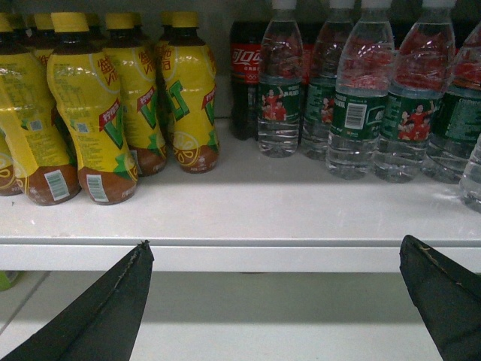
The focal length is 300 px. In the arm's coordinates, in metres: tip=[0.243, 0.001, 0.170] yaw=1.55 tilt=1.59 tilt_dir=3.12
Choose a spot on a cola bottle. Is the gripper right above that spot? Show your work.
Cola bottle: at (244, 75)
Where the gripper would land: below the image
Offset right in the image ≈ -0.010 m
Offset up in the image ≈ 0.421 m
Image right, in the arm's axes = (cos(yaw), sin(yaw)) = (cos(1.55), sin(1.55)) = (0.021, 1.000)
Image up, in the arm's axes = (-sin(yaw), cos(yaw)) = (-1.000, 0.021)
Move = offset right · image right + offset up · image up = -0.010 · (0.021, 1.000) + 0.421 · (-1.000, 0.021) = (-0.421, -0.001) m
New position = tip + move = (0.243, 0.001) + (-0.421, -0.001) = (-0.178, 0.000) m
Distance to move = √((-0.421)² + (-0.001)²) = 0.421 m
Lined up (within 0.02 m)? 0.421 ≥ 0.02, so no
